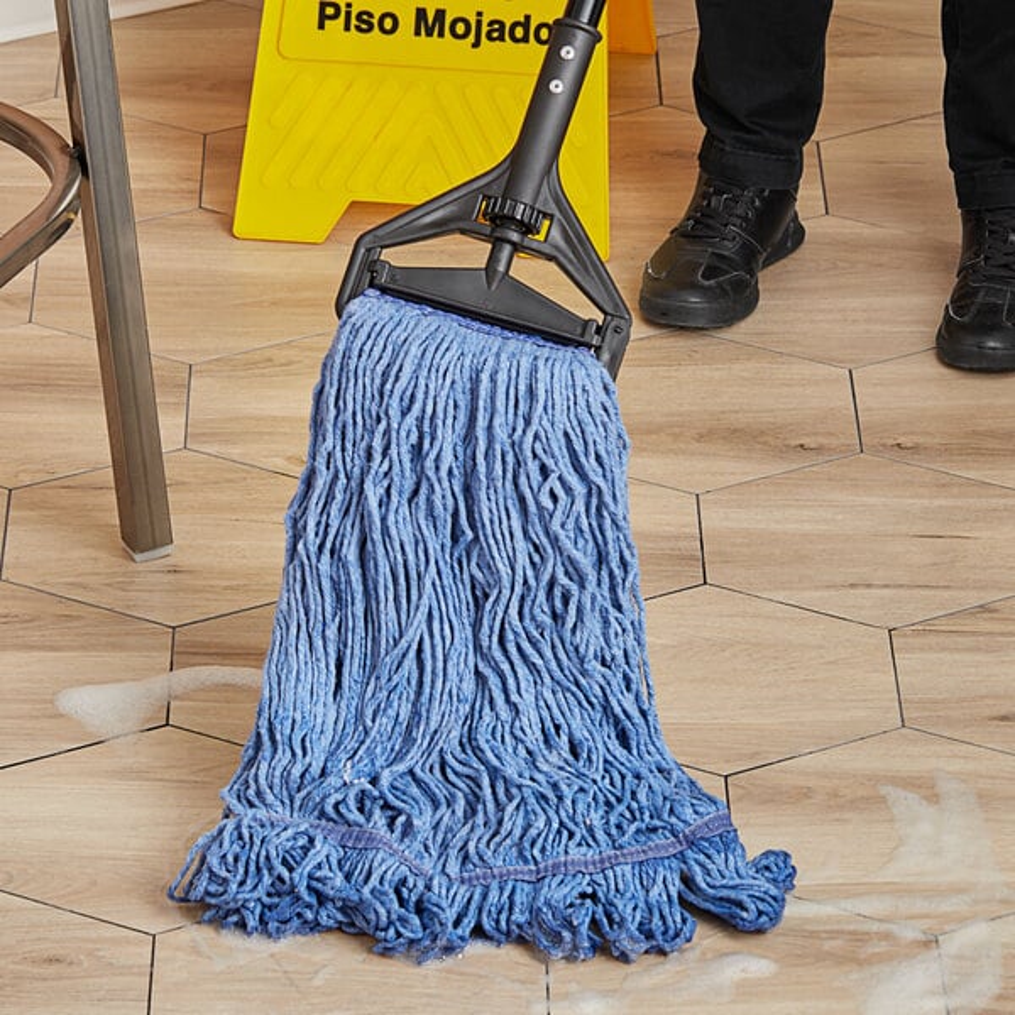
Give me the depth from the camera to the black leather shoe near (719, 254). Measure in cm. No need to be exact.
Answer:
About 242cm from the camera.
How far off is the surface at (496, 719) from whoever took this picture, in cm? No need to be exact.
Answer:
Roughly 174cm from the viewpoint.
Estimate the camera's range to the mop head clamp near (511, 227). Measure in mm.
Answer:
Close to 1705mm.
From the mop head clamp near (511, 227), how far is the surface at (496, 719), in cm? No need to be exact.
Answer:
Looks like 31cm.
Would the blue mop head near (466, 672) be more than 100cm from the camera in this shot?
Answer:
Yes
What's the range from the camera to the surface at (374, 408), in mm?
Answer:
Depth: 1687mm.
